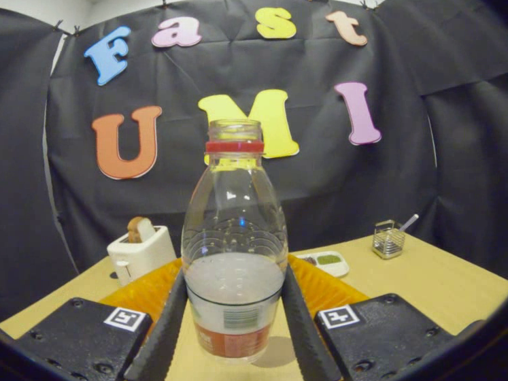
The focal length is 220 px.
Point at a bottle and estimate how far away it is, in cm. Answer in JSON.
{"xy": [233, 235], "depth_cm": 9.9}
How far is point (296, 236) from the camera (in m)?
0.783
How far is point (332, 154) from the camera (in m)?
0.784
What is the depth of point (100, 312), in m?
0.062
